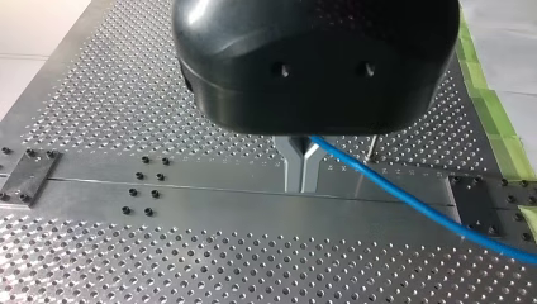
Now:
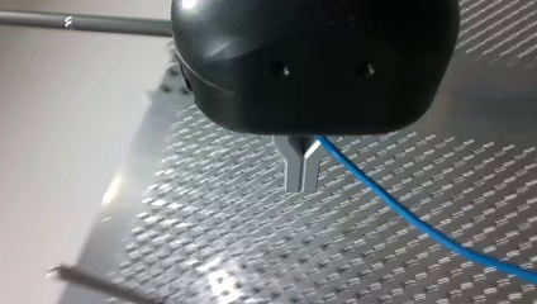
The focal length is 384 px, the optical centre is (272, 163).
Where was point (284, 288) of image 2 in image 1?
out of view
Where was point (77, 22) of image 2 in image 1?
out of view
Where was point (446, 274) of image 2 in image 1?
out of view
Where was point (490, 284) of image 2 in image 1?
out of view
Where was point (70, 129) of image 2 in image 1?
out of view
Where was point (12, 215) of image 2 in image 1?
out of view
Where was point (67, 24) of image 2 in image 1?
out of view
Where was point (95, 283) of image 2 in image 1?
out of view
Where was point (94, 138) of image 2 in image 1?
out of view
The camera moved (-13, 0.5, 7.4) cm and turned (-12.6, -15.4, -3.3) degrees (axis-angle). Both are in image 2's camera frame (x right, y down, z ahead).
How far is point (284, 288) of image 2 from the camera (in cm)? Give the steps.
Match in image 1: out of view, so can't triangulate
Depth ≈ 38.6 cm
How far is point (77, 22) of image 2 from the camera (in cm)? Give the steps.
Match in image 1: out of view, so can't triangulate
Depth ≈ 68.1 cm
